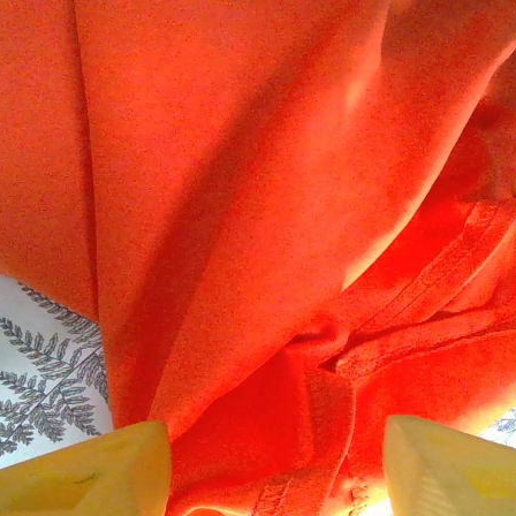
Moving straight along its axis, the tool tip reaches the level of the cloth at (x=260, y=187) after 10.5 centimeters.
